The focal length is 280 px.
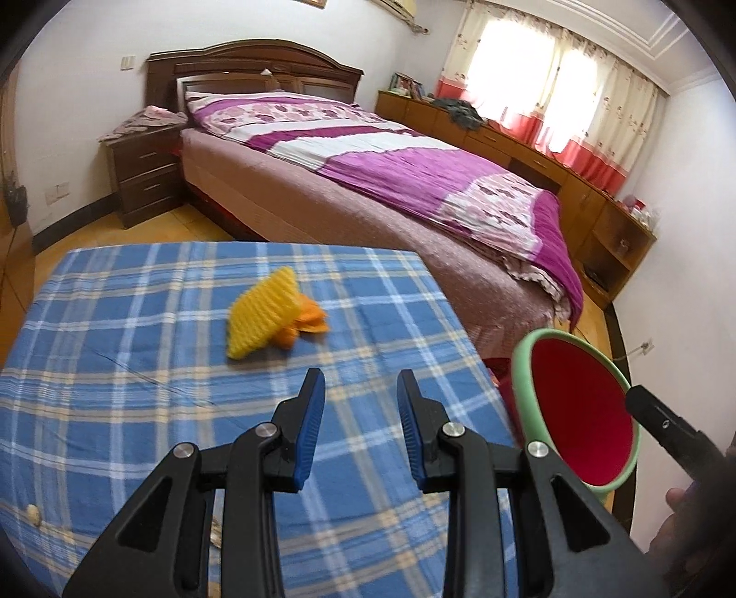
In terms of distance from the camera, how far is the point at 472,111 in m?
2.375

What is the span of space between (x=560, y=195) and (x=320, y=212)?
8.483 ft

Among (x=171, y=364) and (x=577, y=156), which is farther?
(x=577, y=156)

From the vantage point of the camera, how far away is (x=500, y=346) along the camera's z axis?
68.3cm

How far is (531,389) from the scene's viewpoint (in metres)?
0.239

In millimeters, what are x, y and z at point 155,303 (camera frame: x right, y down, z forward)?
(-222, -1, 241)

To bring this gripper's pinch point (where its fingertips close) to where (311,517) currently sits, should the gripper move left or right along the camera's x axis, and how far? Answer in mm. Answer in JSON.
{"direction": "left", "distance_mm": 37}

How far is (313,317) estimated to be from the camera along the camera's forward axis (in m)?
0.268

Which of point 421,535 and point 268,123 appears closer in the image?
point 421,535

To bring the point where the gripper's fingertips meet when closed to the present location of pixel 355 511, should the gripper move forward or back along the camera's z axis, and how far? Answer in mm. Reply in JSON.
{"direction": "forward", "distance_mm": 32}

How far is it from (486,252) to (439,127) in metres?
2.617

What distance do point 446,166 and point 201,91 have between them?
5.079 feet

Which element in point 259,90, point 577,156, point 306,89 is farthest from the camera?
point 577,156

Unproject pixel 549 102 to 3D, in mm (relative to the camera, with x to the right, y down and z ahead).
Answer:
(1919, -2104, 1892)

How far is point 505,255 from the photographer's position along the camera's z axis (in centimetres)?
66.0

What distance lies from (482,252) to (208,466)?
740 millimetres

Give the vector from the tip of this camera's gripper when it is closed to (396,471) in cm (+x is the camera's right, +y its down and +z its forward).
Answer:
(2.5, 9.5, 6.1)

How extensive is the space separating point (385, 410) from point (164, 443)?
18.7 cm

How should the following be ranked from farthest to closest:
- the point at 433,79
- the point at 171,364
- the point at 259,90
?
the point at 433,79 → the point at 259,90 → the point at 171,364

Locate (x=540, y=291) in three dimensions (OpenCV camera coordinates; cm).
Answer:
(44.3, -3.3, 61.5)

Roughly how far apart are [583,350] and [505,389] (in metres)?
0.181

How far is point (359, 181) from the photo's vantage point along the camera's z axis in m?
0.815

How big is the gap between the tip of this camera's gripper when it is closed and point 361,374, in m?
0.126

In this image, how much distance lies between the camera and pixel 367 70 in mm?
2280

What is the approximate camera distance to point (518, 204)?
1029 millimetres

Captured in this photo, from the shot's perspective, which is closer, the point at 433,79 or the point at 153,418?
the point at 153,418

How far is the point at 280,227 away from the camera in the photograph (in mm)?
959
